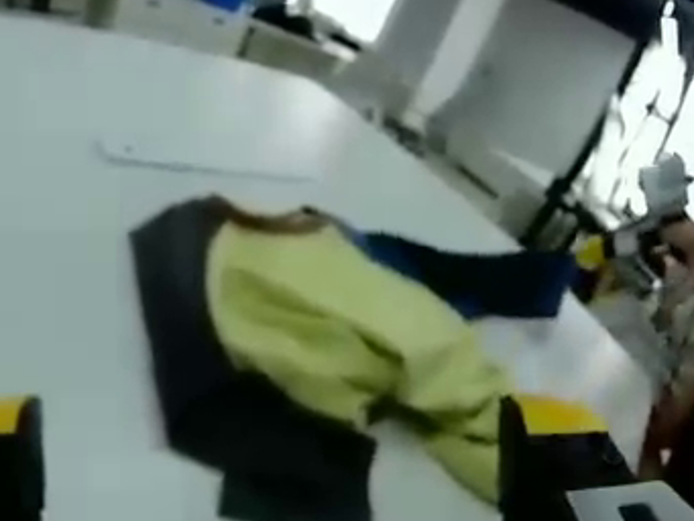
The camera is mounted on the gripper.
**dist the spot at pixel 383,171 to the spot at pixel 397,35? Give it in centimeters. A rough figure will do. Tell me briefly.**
Between the spot at pixel 383,171 and the spot at pixel 397,35, the distance is 385 centimeters.

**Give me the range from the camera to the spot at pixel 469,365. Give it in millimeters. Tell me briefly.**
The z-distance from the camera to the spot at pixel 469,365 is 322 millimeters.

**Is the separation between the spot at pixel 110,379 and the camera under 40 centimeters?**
yes

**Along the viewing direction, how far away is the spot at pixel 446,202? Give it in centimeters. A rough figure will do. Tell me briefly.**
The spot at pixel 446,202 appears at a camera distance of 82 centimeters.

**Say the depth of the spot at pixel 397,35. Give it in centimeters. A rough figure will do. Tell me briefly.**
Measured from the camera, the spot at pixel 397,35 is 397 centimeters away.

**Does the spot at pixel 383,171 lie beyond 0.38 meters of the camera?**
yes

